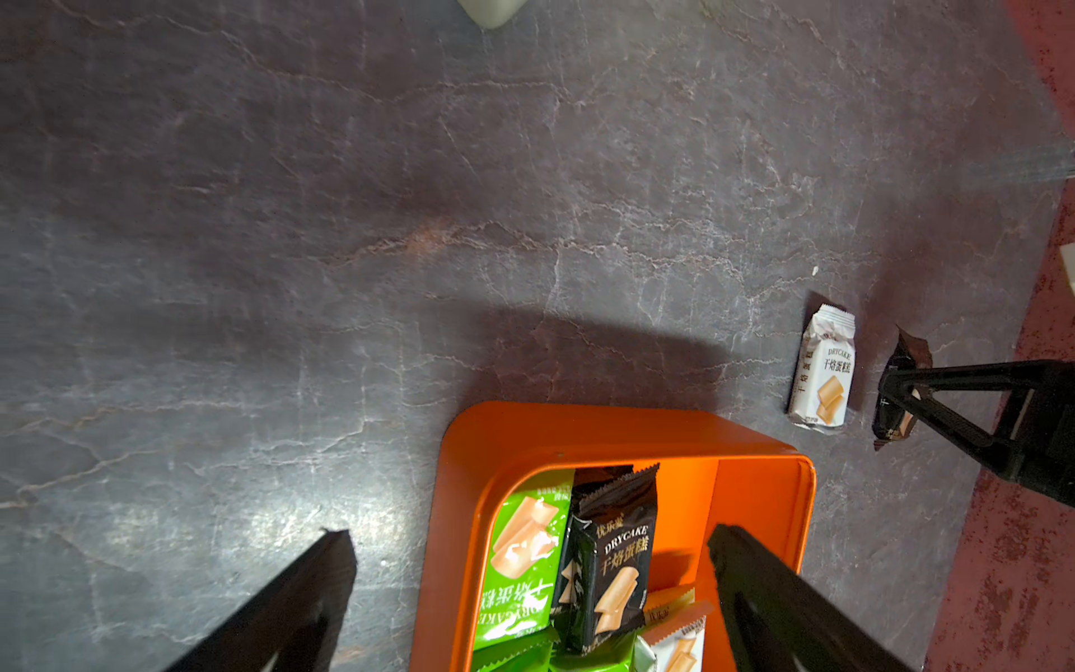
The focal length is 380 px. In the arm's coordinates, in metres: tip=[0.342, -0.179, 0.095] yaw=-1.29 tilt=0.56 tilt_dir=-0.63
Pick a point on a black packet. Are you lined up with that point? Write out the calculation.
Black packet: at (613, 521)
Where the gripper would land: (490, 485)
Error right in the picture ≈ 0.062 m
Error up in the picture ≈ -0.038 m
Picture right, in the arm's axes = (cos(yaw), sin(yaw)) = (cos(-1.29), sin(-1.29)) = (0.277, -0.961)
Picture up, in the arm's axes = (-sin(yaw), cos(yaw)) = (0.961, 0.277)
Move = error right × picture right + error up × picture up = 0.062 × (0.277, -0.961) + (-0.038) × (0.961, 0.277) = (-0.019, -0.070) m
New position = tip + move = (0.342, -0.179) + (-0.019, -0.070) = (0.323, -0.249) m
Length of the move = √((-0.019)² + (-0.070)²) = 0.073 m
Lined up (within 0.02 m)? 0.073 ≥ 0.02, so no
